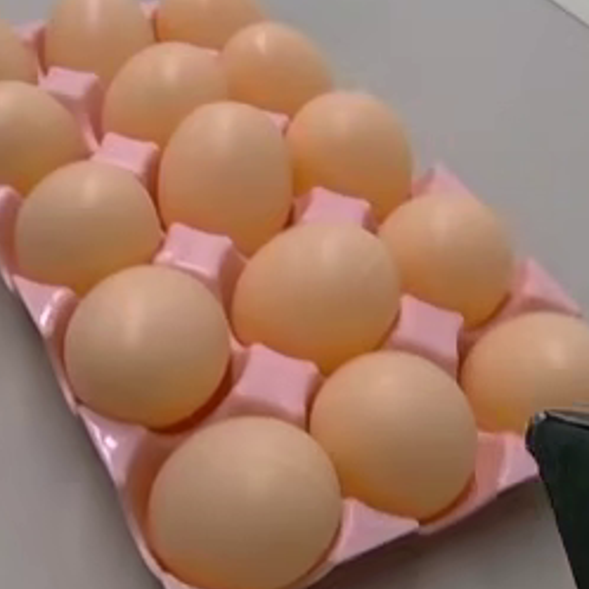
the egg located at (244,505) how wide
[A] 0.04m [B] 0.03m [C] 0.02m
-> A
I want to know how far the egg located at (244,505) is from the camera.
[A] 0.12m [B] 0.33m [C] 0.20m
-> C
